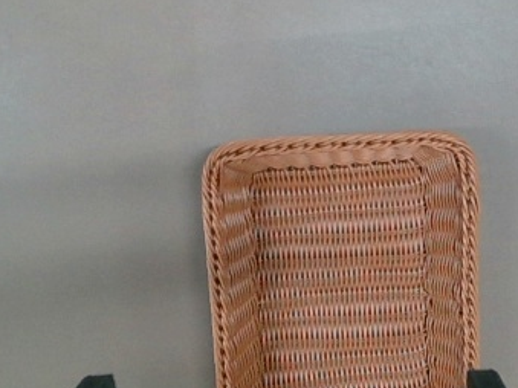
1. Is the target, the basket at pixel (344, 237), left or right of where the fingers are?
right
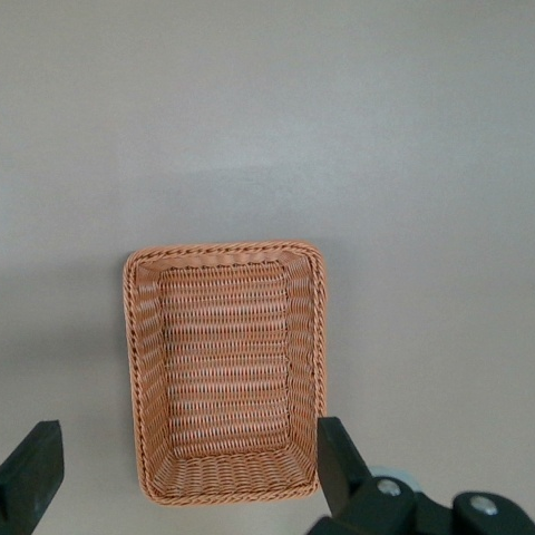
2. Is the target, the basket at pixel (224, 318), left or right of where the fingers are?
right
